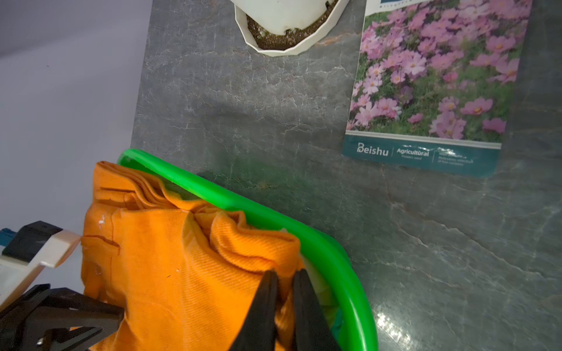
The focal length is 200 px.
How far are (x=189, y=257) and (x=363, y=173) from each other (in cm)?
16.6

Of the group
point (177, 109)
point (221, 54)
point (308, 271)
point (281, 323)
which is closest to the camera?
point (281, 323)

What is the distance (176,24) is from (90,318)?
1.453 feet

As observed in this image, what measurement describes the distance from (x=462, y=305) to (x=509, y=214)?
0.249ft

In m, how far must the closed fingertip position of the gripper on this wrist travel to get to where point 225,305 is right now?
0.046

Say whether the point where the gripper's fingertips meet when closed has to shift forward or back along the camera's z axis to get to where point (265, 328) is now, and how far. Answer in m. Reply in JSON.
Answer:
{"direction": "back", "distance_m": 0.033}

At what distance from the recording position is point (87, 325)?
8.66 inches

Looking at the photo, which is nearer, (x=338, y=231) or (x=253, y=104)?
(x=338, y=231)

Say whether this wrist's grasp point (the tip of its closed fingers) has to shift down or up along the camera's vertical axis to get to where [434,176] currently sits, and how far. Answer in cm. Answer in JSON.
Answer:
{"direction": "up", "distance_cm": 4.7}

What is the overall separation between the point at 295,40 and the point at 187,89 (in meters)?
0.224

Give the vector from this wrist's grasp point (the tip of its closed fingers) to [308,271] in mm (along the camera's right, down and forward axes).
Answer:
(15, 2, 17)

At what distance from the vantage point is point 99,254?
0.821 ft

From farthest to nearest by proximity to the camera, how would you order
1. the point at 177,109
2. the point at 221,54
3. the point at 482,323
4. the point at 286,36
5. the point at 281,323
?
the point at 177,109 > the point at 221,54 > the point at 286,36 > the point at 482,323 > the point at 281,323

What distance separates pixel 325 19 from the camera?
20.8 centimetres

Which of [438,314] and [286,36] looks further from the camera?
[286,36]

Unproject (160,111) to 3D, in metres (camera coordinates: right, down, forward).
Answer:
(-0.248, -0.118, 0.406)

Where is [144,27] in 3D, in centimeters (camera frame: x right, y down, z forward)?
(-30.6, -30.3, 44.0)

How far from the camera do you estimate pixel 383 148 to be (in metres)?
0.182

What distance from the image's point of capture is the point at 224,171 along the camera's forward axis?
0.305 meters

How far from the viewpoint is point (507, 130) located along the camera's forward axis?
0.471 feet

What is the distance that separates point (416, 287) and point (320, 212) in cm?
10.4

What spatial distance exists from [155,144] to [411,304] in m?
0.484

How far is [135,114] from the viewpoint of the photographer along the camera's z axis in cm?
46.9

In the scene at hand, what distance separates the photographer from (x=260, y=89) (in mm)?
265

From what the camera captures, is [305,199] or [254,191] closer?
[305,199]

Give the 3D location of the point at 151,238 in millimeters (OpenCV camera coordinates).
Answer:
(-146, 69, 221)

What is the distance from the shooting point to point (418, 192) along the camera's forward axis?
0.567 feet
